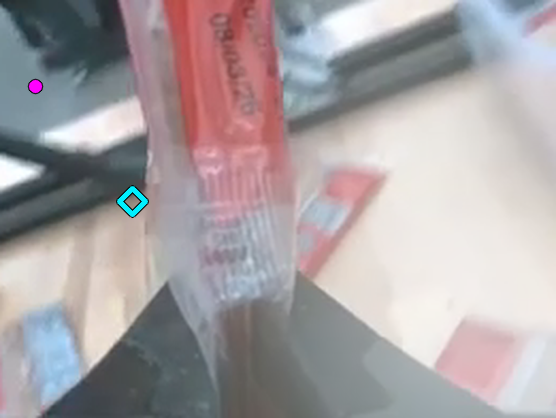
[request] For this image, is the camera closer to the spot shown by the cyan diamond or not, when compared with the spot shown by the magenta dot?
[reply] Yes
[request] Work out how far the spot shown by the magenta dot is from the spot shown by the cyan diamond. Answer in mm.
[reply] ~2494 millimetres
